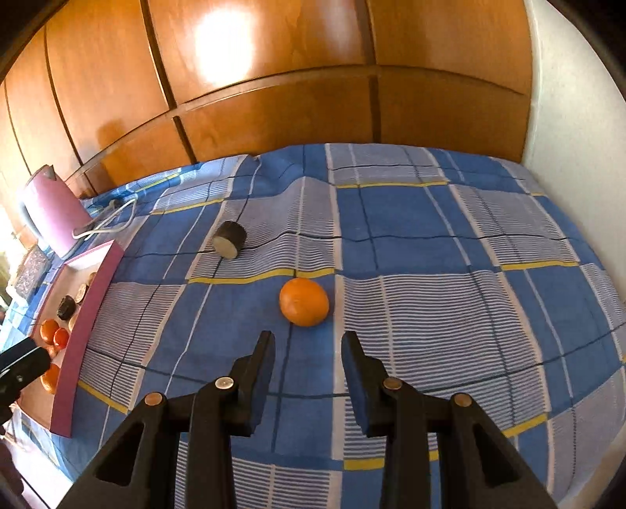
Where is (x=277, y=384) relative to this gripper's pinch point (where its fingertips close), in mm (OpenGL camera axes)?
(-22, -42, -27)

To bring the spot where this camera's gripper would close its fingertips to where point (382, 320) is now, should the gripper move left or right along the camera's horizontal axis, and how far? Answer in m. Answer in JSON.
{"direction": "right", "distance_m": 0.057}

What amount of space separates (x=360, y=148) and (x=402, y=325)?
1.044ft

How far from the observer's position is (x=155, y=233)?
328 mm

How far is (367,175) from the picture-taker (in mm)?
323

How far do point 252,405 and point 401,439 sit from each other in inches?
1.91

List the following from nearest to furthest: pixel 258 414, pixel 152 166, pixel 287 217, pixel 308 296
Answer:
pixel 258 414 → pixel 308 296 → pixel 287 217 → pixel 152 166

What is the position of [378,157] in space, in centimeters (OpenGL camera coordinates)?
(11.3, 18.5, -34.5)

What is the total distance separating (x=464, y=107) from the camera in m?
0.32

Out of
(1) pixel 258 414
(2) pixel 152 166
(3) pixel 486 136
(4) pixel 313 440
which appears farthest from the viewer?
(2) pixel 152 166

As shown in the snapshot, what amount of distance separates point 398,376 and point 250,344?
114 millimetres

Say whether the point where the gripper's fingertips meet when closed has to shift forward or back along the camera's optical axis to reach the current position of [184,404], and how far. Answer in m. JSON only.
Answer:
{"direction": "back", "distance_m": 0.061}

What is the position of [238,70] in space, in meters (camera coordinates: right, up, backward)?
(-0.125, 0.365, -0.307)

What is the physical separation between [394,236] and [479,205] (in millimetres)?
151

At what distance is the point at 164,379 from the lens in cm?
16.3

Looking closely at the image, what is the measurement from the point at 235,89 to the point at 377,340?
0.47 meters

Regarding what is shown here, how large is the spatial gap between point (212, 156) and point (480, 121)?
1.899 ft

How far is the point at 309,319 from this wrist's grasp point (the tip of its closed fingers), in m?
0.05

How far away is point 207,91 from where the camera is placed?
33.2cm

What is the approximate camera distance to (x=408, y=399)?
66mm

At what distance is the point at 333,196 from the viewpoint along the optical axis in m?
0.29

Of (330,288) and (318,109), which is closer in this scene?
(330,288)

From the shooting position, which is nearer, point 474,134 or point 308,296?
point 308,296

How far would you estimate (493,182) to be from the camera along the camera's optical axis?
0.29 meters

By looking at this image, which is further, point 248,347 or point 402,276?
point 402,276

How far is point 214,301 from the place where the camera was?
8.70 inches

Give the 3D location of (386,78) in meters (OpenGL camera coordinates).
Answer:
(0.141, 0.349, -0.309)
